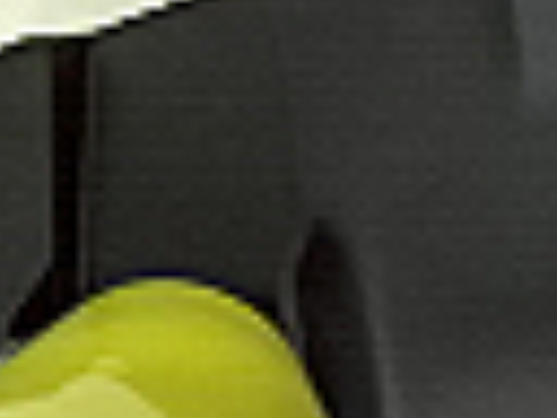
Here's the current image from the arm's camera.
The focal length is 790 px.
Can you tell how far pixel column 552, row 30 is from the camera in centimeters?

44.3

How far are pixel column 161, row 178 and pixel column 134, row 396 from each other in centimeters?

45.1

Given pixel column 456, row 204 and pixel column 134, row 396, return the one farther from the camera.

pixel column 456, row 204

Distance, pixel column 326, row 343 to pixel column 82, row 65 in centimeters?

32.7

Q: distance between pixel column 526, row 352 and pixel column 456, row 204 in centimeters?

8.5

